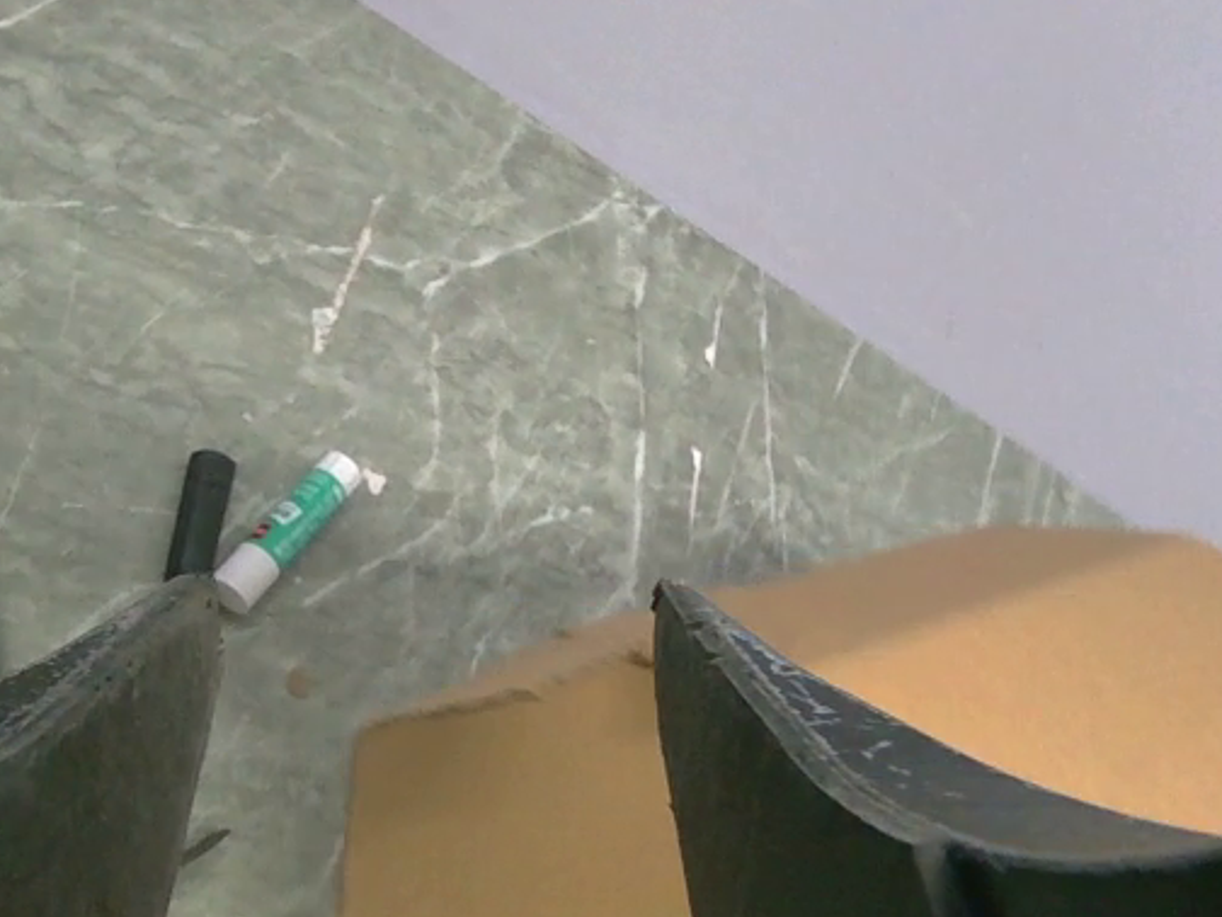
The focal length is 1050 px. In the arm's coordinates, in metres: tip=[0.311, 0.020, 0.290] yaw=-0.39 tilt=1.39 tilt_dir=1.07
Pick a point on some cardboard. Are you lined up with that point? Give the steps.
Cardboard: pixel (1104, 663)
Where the gripper would land if lowered straight down: (50, 830)
Error right in the picture ≈ 0.173 m
Error up in the picture ≈ 0.018 m
Picture right, in the arm's axes = (cos(yaw), sin(yaw)) = (cos(-0.39), sin(-0.39)) = (0.925, -0.380)
Picture up, in the arm's axes = (-sin(yaw), cos(yaw)) = (0.380, 0.925)
Move = error right × picture right + error up × picture up = 0.173 × (0.925, -0.380) + 0.018 × (0.380, 0.925) = (0.167, -0.049) m
New position = tip + move = (0.311, 0.020) + (0.167, -0.049) = (0.478, -0.029) m
Distance to move = √(0.167² + (-0.049)²) = 0.174 m
Lined up (within 0.02 m)? 0.174 ≥ 0.02, so no
